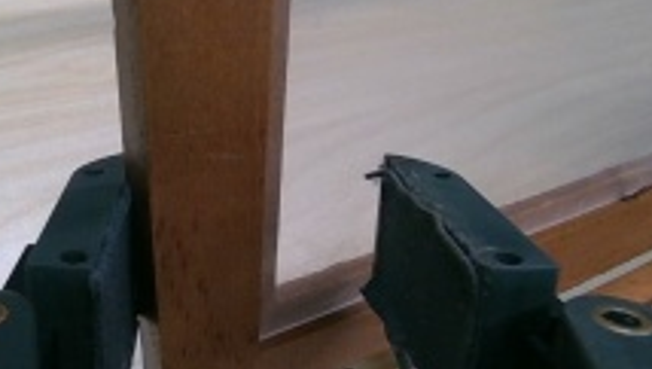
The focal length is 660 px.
Query: how about point (220, 187), is it farther than 100 mm from the camera
Result: No.
Query: How far would I have to move to get from point (41, 132) to point (181, 269) in a straight line? Tell me briefly.
Result: Best guess: 136 mm.
Query: how far is it point (473, 300) to point (220, 187)
Tell me briefly.
Result: Around 33 mm.
Query: Estimate the distance between the camera and point (473, 300). Tell me briefly.
Result: 79 mm, roughly.
Query: Less than 180 mm from the camera: is that where point (138, 208) is?
Result: Yes.
